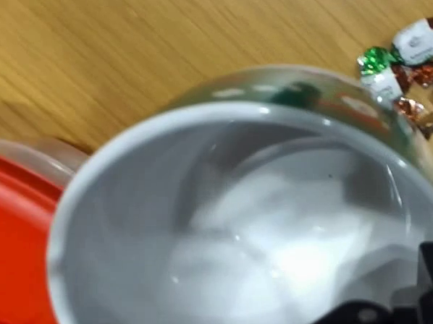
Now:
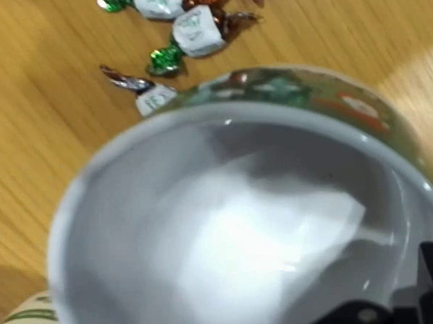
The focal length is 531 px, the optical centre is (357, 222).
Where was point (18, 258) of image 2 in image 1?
out of view
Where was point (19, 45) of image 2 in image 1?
hidden
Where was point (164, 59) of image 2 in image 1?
hidden
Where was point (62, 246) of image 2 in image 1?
moved
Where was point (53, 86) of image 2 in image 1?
hidden
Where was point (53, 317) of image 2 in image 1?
out of view
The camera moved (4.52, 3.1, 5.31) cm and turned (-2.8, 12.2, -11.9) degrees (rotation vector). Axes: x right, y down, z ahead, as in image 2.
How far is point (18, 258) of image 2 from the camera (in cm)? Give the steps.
In image 1: out of view, so can't triangulate
Depth ≈ 30.8 cm
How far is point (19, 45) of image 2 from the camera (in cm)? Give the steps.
In image 1: hidden, so can't triangulate
Depth ≈ 26.0 cm
